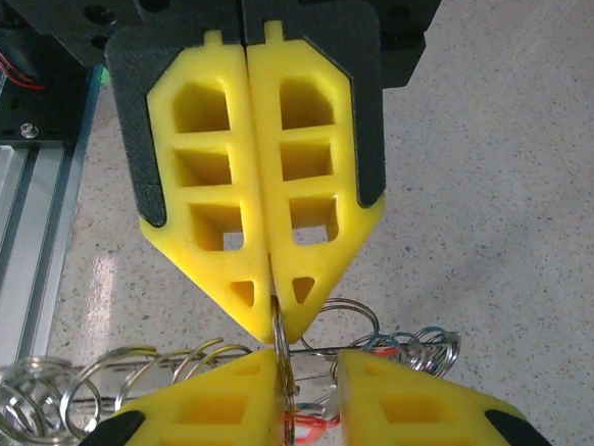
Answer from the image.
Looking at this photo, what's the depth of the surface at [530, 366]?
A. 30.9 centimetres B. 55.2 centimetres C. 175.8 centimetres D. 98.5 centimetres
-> A.
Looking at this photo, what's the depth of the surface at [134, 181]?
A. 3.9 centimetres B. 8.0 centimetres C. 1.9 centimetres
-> B.
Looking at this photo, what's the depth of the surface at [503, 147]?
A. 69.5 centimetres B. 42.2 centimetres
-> B.
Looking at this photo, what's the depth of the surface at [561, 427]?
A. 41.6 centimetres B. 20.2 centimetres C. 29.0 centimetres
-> C.
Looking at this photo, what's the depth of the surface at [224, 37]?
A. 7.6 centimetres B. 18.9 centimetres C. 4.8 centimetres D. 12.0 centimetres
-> A.
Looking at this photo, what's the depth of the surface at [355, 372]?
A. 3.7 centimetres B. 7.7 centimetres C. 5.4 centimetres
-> B.
